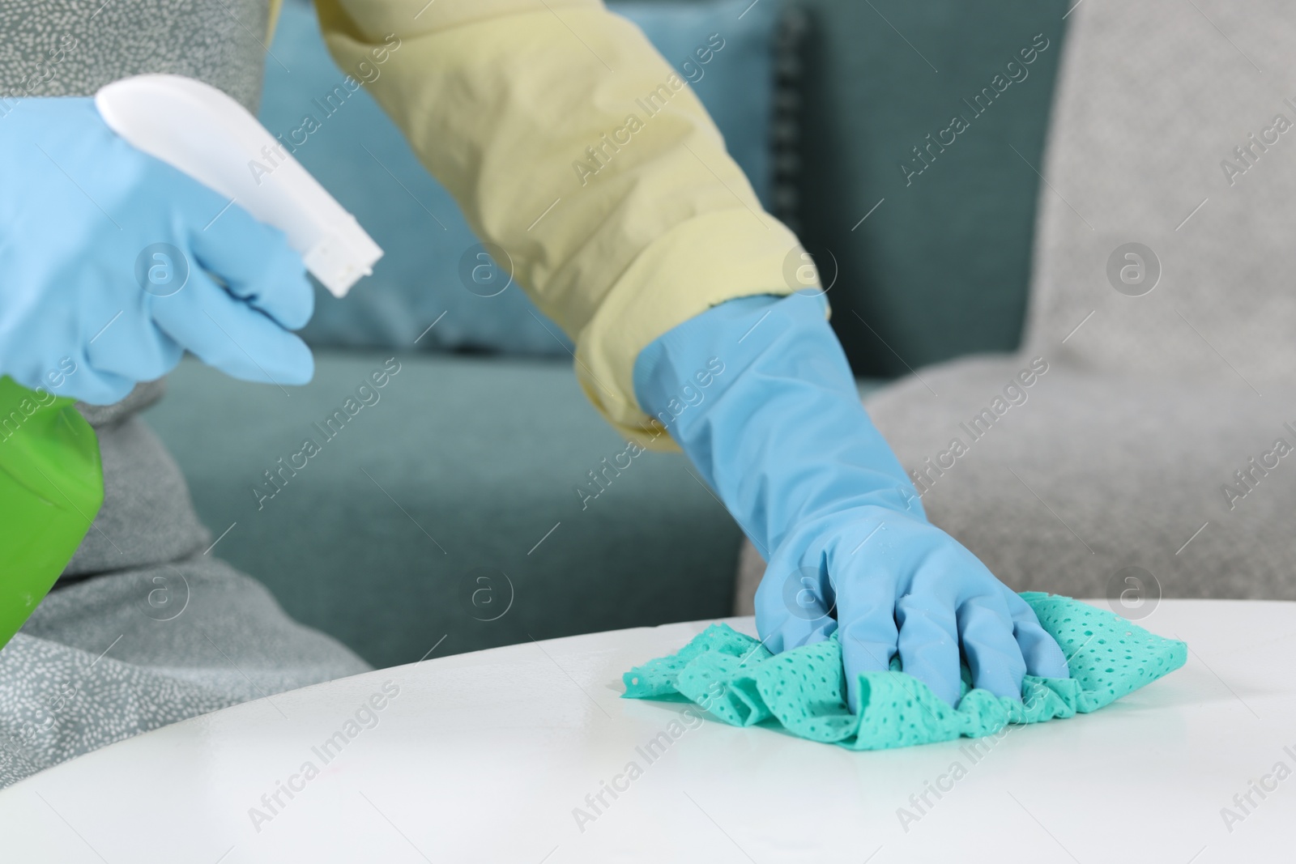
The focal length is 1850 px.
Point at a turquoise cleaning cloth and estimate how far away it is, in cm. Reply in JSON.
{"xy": [898, 693], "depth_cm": 68.9}
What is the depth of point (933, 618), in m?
0.745
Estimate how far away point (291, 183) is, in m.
0.671
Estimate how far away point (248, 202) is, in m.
0.681
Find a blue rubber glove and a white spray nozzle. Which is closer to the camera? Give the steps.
Blue rubber glove: at (829, 504), depth: about 84.2 cm
White spray nozzle: at (240, 168), depth: about 67.4 cm
Depths: 67.4 < 84.2
Closer: white spray nozzle
